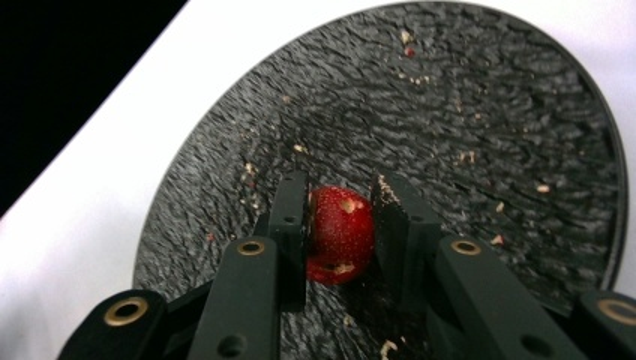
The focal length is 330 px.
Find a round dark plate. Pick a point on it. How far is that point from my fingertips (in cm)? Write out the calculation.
Where the fingertips would meet: pixel (343, 198), depth ≈ 11.2 cm
Round dark plate: pixel (426, 90), depth ≈ 14.0 cm
Ahead = object depth − fingertip depth = 14.0 − 11.2 = 2.8 cm
Right of the fingertips ≈ 3.8 cm
Down from the fingertips ≈ -4.5 cm
Straight-line distance = √(ahead² + right² + down²) = √(2.8² + 3.8² + (-4.5)²) = 6.5 cm
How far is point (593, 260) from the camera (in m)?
0.081
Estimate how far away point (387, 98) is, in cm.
15.3
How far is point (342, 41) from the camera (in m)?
0.181
